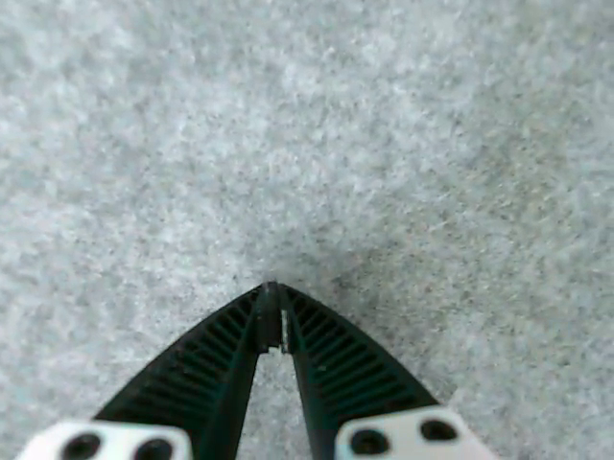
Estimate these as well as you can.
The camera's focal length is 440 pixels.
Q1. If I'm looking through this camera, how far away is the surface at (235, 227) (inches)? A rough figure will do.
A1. 4

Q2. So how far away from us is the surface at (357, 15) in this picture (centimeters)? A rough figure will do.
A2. 10

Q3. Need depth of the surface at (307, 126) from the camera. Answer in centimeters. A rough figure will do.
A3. 10

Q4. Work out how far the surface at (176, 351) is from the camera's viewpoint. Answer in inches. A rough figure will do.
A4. 4

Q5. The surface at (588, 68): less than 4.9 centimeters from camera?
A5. Nope

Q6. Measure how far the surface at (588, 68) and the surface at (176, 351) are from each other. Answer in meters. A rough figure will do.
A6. 0.12

